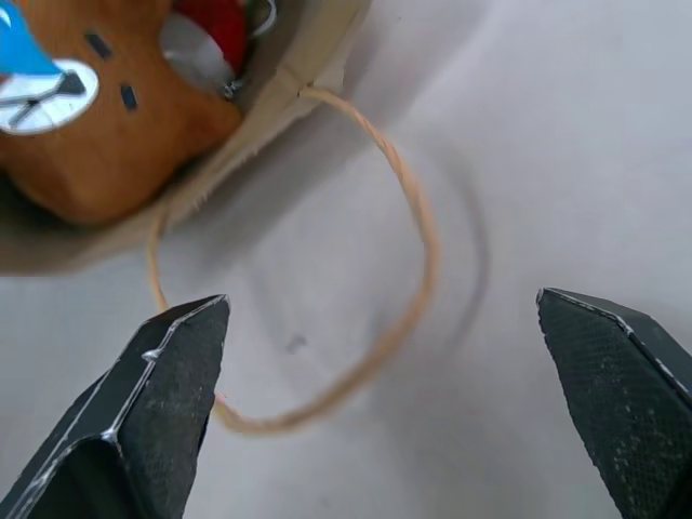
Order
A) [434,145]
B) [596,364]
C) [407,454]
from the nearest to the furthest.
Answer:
[596,364]
[407,454]
[434,145]

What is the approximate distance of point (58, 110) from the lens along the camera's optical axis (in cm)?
14.6

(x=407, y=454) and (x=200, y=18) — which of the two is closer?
(x=407, y=454)

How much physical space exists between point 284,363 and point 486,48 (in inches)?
5.46

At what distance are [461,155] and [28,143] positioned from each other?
0.149 meters

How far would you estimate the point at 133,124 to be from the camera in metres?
0.157

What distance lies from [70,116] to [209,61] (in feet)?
0.201

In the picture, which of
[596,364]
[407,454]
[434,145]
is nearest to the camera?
[596,364]

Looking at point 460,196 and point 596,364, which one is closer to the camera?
point 596,364

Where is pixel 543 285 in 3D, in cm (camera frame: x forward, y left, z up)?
(11.7, -5.6, -0.7)

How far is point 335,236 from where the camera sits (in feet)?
0.530

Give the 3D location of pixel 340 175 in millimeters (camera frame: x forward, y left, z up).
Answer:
(173, 0, 34)

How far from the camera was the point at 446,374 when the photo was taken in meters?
0.115

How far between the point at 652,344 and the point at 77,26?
185mm

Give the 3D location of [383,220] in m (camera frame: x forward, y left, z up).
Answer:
(0.153, -0.015, 0.014)

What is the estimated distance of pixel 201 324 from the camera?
8.5cm

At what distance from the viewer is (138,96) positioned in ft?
0.513

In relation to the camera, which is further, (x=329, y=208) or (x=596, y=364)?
(x=329, y=208)

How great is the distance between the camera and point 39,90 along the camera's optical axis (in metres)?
0.144

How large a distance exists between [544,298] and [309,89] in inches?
4.78

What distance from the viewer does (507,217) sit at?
130mm

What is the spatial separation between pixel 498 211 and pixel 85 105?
14.5 centimetres

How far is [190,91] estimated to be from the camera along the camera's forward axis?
17.1 cm
